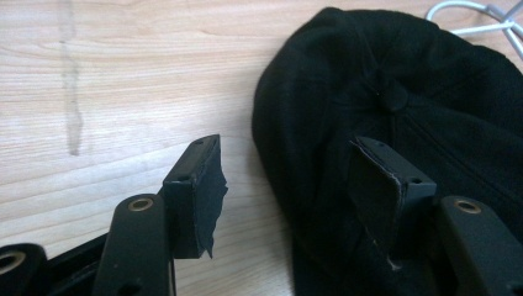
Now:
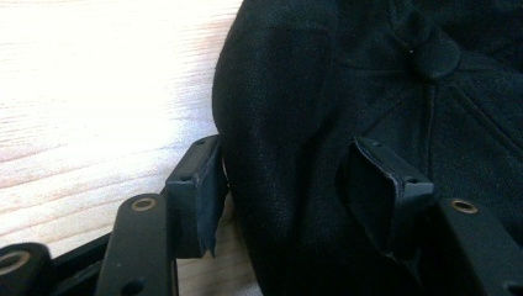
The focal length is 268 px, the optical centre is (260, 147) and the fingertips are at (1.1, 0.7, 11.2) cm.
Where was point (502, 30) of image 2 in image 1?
[437, 80]
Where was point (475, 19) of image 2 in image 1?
[417, 74]
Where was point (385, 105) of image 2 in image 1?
[363, 130]
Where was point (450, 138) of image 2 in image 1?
[408, 151]
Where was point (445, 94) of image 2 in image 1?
[401, 121]
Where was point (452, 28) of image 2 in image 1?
[402, 79]
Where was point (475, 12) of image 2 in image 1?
[417, 70]
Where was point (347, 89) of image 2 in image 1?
[337, 118]
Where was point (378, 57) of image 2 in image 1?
[356, 97]
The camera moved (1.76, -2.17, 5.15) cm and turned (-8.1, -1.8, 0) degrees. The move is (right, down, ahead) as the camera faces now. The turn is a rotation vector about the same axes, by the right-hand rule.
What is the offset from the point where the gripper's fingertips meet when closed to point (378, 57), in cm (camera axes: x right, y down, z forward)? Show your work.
In image 1: (356, 97)
Lens distortion: small
Without the rotation = (356, 97) rotated by (8.1, 1.8, 0) degrees = (369, 56)
Shift in x = 369 - 378 = -9 px, too small to triangulate
Estimated depth: about 15.5 cm
Right of the camera = (x - centre x) * depth / focal length = (378 - 260) * 15.5 / 268 = 6.8 cm
Down from the camera = (y - centre y) * depth / focal length = (57 - 147) * 15.5 / 268 = -5.2 cm
From the fingertips = (right, down, depth) - fingertips = (6.8, -5.2, 15.5) - (1.1, 0.7, 11.2) = (5.7, -5.9, 4.3) cm
Between the fingers? no
